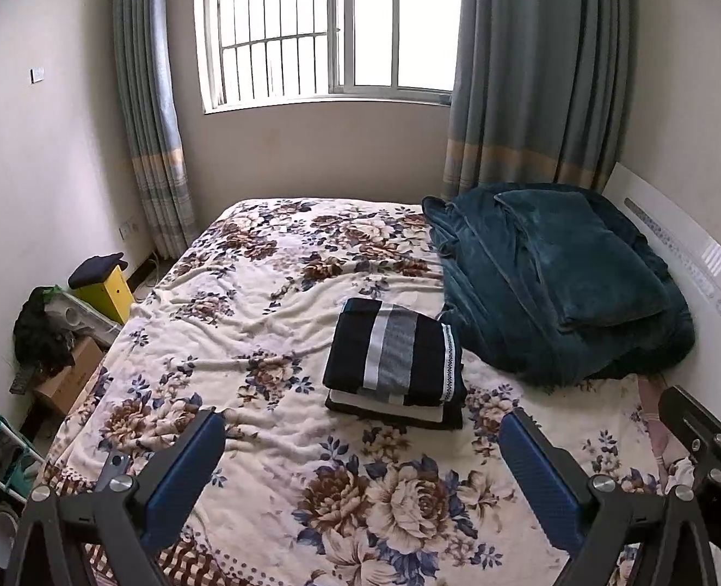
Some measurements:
Query: How far off is the floral bedspread at (270, 326) from whoever took this picture in mm? Number only.
Result: 747
Query: How far off is the yellow box at (104, 290) from whoever took this picture in mm? Number only.
Result: 1084
Query: How far off is the surface at (304, 92) from whoever took this picture in mm? Number only.
Result: 1355
Query: How far off is the surface at (636, 260) from whoever took this picture in mm? Number only.
Result: 600
Query: How far off is the surface at (607, 110) from whoever took this picture in mm? Number only.
Result: 915
Query: How far off is the surface at (296, 494) from whoever took this picture in mm? Number only.
Result: 454
Query: Estimate how far from the lens the surface at (504, 125) is. In mm, please. Number only.
Result: 1107
Query: So which is further, the surface at (400, 168) or the surface at (328, 371)?
Result: surface at (400, 168)
